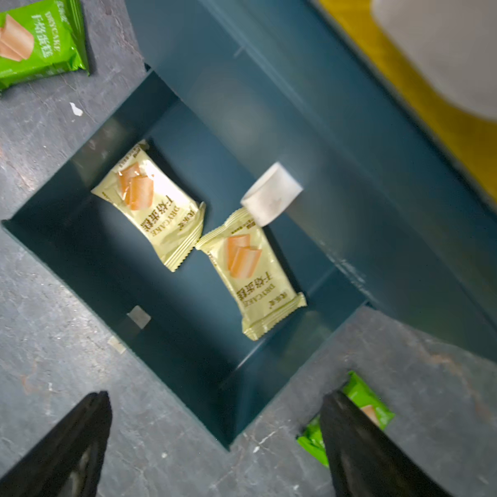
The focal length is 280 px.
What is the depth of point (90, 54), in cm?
21.9
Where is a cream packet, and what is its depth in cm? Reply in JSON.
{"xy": [136, 187], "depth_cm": 20.8}
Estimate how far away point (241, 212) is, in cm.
22.2
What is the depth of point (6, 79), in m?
0.205
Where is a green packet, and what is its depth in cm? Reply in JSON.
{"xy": [31, 40], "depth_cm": 20.3}
